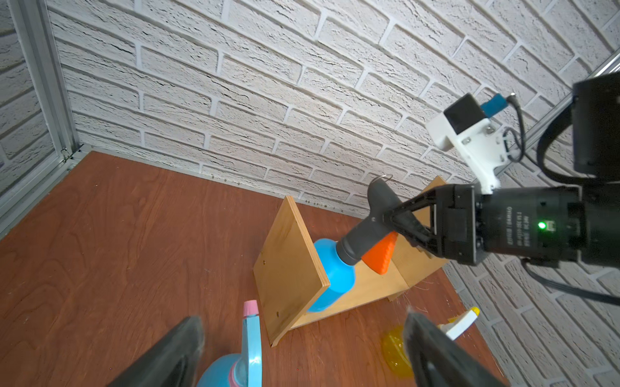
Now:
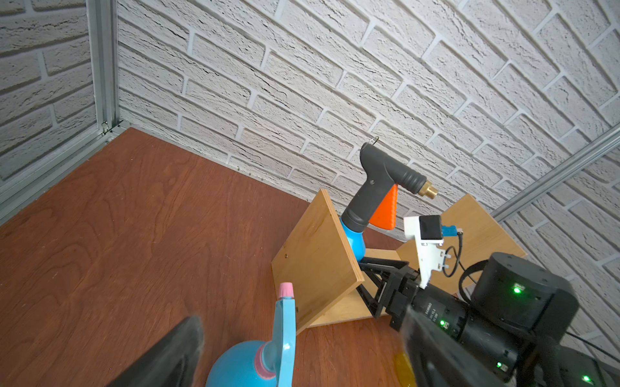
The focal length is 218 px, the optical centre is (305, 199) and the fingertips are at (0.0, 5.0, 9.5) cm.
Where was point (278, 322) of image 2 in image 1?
[244, 340]
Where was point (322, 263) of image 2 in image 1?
[293, 269]
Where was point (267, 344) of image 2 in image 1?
[238, 361]
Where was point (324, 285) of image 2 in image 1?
[297, 290]
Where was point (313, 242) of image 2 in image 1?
[284, 248]
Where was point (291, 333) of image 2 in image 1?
[256, 349]
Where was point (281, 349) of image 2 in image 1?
[247, 366]
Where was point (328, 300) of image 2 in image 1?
[302, 305]
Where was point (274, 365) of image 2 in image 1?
[244, 380]
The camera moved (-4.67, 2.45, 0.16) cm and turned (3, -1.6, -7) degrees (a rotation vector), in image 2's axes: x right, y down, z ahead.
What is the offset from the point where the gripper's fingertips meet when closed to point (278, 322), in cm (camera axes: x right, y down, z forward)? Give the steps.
Same point in image 1: (244, 340)
Lens distortion: small
Corrected for the turn = (244, 340) rotated by (-3, 1.6, 7) degrees = (231, 347)
Parallax in x = 231 − 278 = -47 px
Pixels from centre = 231 − 305 = -74 px
Depth = (focal length × move right − pixels from centre × move ahead) / parallax = (218 × (-4.67) − (-74) × 0.16) / (-47) = (-1018.06 − (-11.84)) / (-47) = -1006.22 / (-47) = 21.4 cm
Right of the camera ≈ -2.7 cm
Down from the camera ≈ 11.3 cm
Offset = (right, down, depth) − fingertips = (-2.7, 11.3, 21.4) − (0.0, 5.0, 9.5) = (-2.7, 6.3, 11.9) cm
Between the fingers? no
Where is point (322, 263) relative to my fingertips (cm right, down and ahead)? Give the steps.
Same point in image 1: (293, 269)
Lens distortion: small
Corrected for the turn = (293, 269) rotated by (-3, 1.6, 7) degrees = (290, 280)
Parallax in x = 290 − 322 = -32 px
Pixels from centre = 290 − 305 = -15 px
Depth = (focal length × move right − pixels from centre × move ahead) / parallax = (218 × (-4.67) − (-15) × 0.16) / (-32) = (-1018.06 − (-2.4)) / (-32) = -1015.66 / (-32) = 31.7 cm
Right of the camera ≈ 2.5 cm
Down from the camera ≈ 8.7 cm
Offset = (right, down, depth) − fingertips = (2.5, 8.7, 31.7) − (0.0, 5.0, 9.5) = (2.5, 3.7, 22.2) cm
Between the fingers? no
